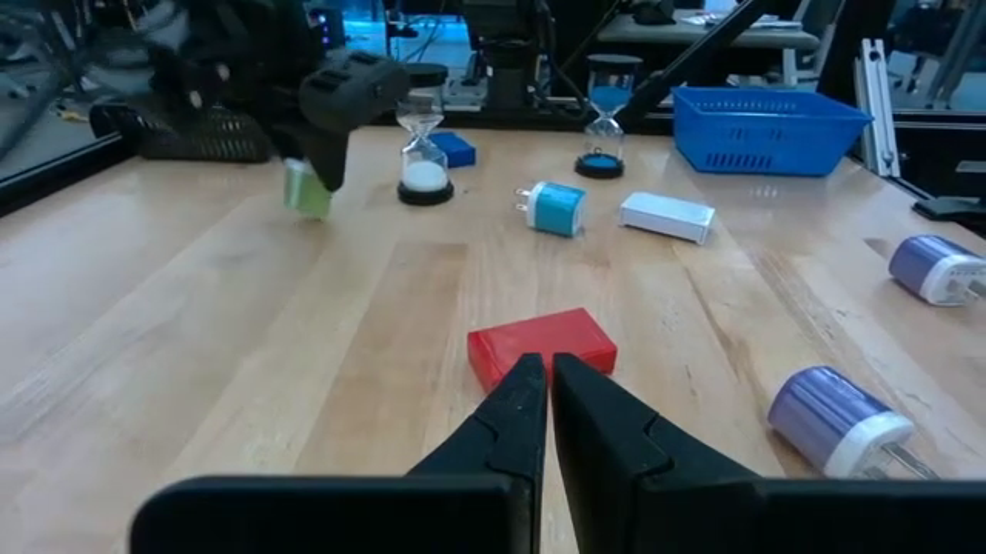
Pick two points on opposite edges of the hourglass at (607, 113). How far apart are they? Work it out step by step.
Physical size ≈ 10.1 cm
Edge pixels: (600, 177), (615, 55)
Size in pixels = √((615 − 600)² + (177 − 55)²) = 123 px
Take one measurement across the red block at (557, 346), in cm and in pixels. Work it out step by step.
Physical size ≈ 6.5 cm
Edge pixels: (470, 359), (609, 339)
Size in pixels = √((609 − 470)² + (359 − 339)²) = 140 px
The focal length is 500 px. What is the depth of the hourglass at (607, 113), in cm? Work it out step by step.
Depth = focal length × physical size ÷ size in pixels = 500 × 10.1 ÷ 123 = 41.1 cm
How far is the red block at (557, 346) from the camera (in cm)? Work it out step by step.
Depth = focal length × physical size ÷ size in pixels = 500 × 6.5 ÷ 140 = 23.2 cm
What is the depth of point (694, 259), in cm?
32.9
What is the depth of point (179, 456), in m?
0.191
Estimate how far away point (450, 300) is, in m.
0.283
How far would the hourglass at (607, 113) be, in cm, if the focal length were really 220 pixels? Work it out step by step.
Depth = focal length × physical size ÷ size in pixels = 220 × 10.1 ÷ 123 = 18.1 cm
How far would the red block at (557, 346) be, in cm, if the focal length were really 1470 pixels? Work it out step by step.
Depth = focal length × physical size ÷ size in pixels = 1470 × 6.5 ÷ 140 = 68.2 cm
